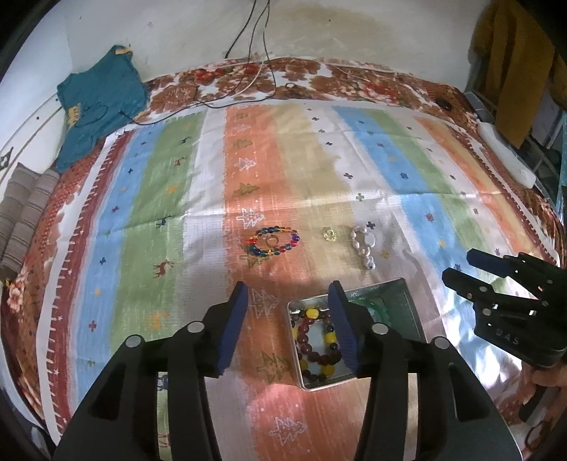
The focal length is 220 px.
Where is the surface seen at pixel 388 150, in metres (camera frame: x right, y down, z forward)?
(0.254, -0.209, 0.474)

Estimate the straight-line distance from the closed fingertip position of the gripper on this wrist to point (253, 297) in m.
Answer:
0.148

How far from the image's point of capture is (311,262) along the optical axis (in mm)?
303

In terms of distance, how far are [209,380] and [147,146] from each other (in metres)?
0.537

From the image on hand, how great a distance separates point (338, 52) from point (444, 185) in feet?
2.517

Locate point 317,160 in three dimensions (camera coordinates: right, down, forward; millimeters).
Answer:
(61, -149, 423)

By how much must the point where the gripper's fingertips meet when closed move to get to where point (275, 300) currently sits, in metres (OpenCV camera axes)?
(-0.015, 0.049, 0.137)

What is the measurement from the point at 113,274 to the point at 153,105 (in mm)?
637

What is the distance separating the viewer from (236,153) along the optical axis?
1.395 feet

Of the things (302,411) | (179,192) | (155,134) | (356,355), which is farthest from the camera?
(155,134)

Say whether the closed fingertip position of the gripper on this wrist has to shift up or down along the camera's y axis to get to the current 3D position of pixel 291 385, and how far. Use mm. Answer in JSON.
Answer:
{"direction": "down", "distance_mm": 139}

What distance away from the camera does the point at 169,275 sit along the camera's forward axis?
0.273 meters

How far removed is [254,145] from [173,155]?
0.186 meters

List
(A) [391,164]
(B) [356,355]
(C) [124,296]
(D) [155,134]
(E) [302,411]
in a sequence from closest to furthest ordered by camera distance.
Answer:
1. (B) [356,355]
2. (E) [302,411]
3. (C) [124,296]
4. (A) [391,164]
5. (D) [155,134]

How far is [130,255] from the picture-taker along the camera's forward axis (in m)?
0.283

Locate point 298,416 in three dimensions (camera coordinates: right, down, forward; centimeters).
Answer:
(1.3, 20.5, 18.2)

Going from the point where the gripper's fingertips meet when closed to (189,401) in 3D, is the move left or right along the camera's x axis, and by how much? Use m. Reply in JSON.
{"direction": "left", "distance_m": 0.027}

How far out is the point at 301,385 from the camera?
0.512 ft

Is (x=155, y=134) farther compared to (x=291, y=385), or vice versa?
(x=155, y=134)

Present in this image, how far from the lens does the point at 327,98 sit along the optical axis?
0.622 meters

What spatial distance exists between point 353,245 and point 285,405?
0.793 ft

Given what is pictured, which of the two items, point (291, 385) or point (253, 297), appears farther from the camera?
point (253, 297)

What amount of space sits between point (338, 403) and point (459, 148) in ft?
2.753

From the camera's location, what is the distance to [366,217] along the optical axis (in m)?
0.350

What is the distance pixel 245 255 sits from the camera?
0.300 metres

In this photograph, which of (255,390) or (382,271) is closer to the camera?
(255,390)

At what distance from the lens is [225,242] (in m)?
0.309
